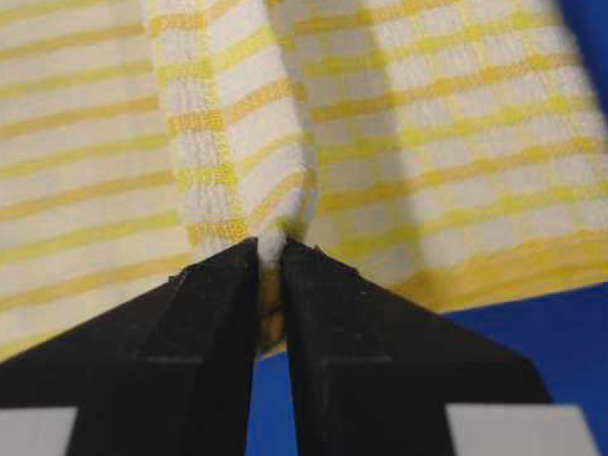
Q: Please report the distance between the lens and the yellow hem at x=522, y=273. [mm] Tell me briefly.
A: 208 millimetres.
